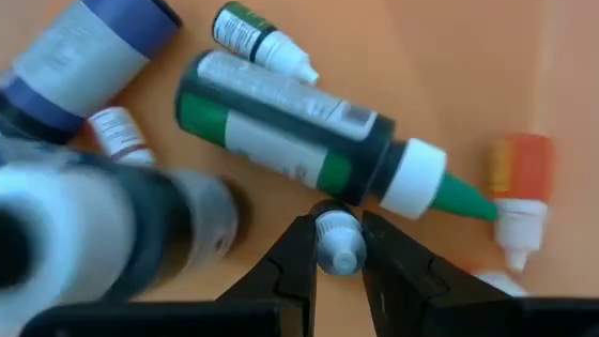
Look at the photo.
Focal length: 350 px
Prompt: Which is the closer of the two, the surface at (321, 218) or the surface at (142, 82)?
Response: The surface at (321, 218).

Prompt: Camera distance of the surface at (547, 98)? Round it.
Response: 14cm.

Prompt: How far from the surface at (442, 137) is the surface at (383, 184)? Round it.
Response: 5cm.

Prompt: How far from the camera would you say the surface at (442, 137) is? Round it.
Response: 14cm.

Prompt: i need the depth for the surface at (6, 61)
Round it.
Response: 16cm.

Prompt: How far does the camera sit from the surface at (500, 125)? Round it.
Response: 14cm.

